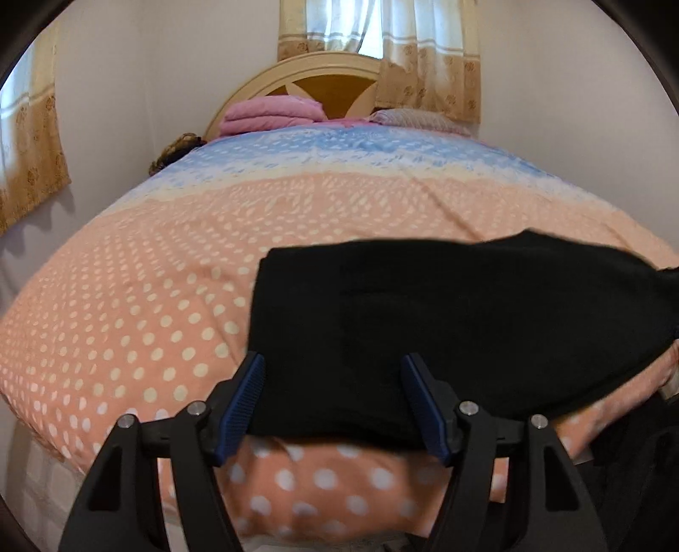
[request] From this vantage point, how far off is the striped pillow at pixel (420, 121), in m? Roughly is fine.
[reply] Depth: 1.27 metres.
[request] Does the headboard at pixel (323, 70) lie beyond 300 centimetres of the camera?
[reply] no
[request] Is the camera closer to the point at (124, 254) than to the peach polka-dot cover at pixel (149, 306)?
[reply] no
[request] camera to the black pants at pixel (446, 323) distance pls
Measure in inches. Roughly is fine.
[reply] It's about 5 inches away.
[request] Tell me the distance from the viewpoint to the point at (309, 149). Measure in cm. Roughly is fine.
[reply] 57 centimetres, roughly.
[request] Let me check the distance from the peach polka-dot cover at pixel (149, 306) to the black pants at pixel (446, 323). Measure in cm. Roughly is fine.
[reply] They're about 21 centimetres apart.
